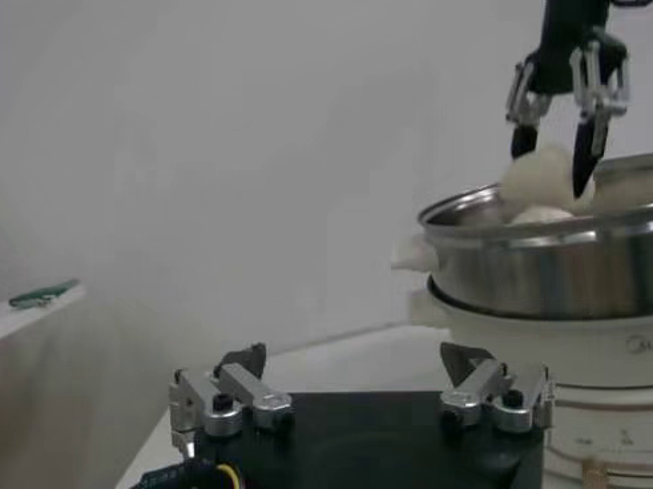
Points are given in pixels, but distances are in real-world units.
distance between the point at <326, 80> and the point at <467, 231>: 17 inches.
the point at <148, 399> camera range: 32 inches.
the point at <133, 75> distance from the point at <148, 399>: 22 inches.
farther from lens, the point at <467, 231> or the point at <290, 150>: The point at <290, 150>.
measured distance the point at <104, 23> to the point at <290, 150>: 14 inches.
